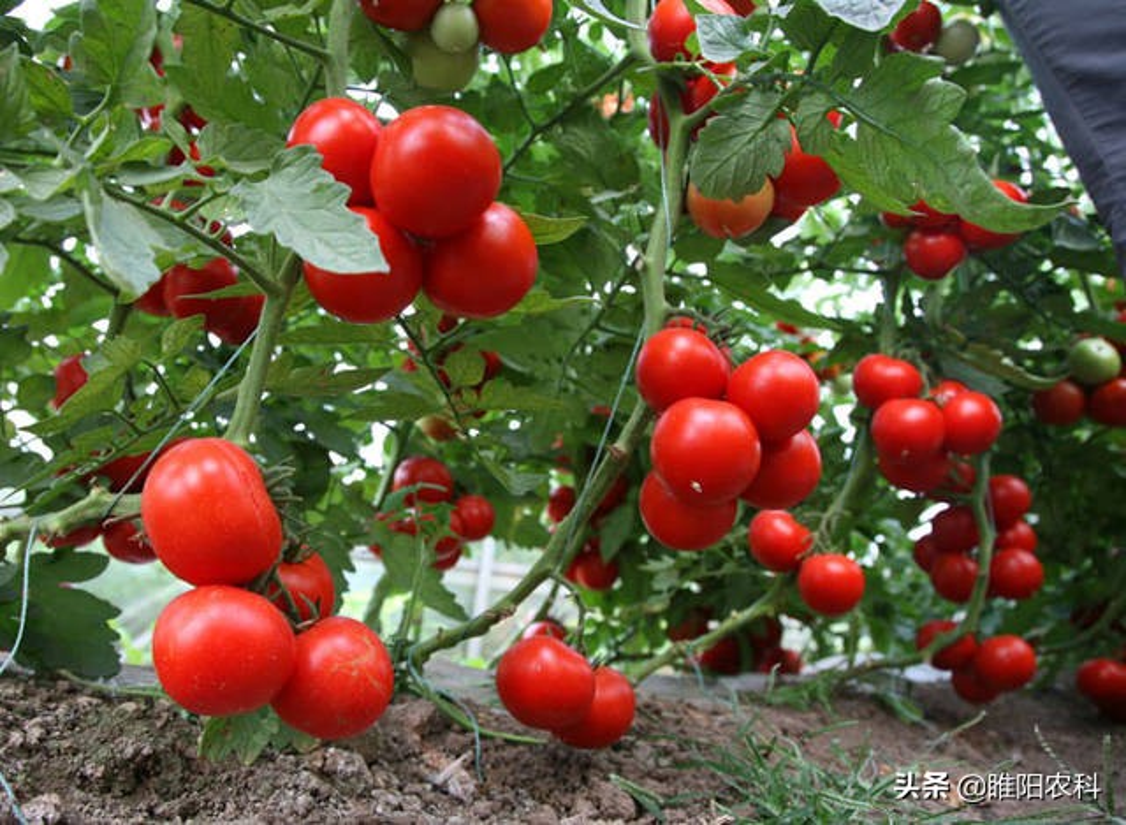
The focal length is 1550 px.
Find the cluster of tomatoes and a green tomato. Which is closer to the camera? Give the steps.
Cluster of tomatoes: pixel (250, 604), depth ≈ 82.1 cm
Green tomato: pixel (440, 65), depth ≈ 98.2 cm
Depths: 82.1 < 98.2
Closer to the camera: cluster of tomatoes
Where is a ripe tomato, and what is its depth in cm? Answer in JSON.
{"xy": [222, 649], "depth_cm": 80.4}
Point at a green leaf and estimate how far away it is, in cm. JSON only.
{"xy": [310, 215], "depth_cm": 78.5}
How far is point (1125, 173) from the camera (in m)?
1.019
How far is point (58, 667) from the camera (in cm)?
115.6
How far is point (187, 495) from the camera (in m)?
0.812
